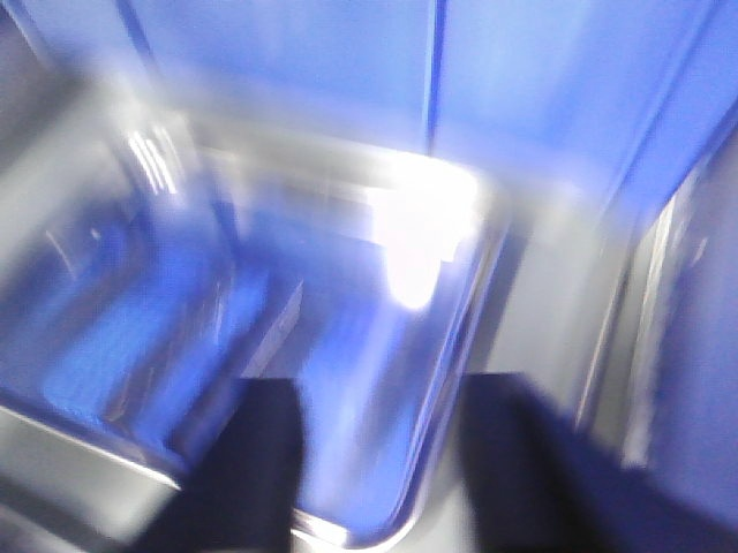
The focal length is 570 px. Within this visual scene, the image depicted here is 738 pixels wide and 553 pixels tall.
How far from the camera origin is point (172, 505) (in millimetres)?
78

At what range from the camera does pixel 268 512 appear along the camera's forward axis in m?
0.077

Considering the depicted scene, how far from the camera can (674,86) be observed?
0.789 ft

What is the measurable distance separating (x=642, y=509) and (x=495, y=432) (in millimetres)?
31

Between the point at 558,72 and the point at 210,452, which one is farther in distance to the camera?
the point at 558,72

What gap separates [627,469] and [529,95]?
0.708ft

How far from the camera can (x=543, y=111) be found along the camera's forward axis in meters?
0.273

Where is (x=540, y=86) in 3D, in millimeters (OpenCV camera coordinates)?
(78, -79, 265)

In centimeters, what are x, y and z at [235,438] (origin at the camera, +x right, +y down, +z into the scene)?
(-2.2, 3.0, 9.6)

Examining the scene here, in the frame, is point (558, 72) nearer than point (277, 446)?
No

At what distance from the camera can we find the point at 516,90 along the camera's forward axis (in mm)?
271

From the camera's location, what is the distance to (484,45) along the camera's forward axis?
0.260m

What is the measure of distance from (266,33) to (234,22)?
1.8cm

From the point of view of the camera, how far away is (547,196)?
0.305m

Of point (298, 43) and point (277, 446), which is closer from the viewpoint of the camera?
point (277, 446)

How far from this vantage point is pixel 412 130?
1.022 feet

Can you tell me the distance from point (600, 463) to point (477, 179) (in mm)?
243

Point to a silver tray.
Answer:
[173,289]
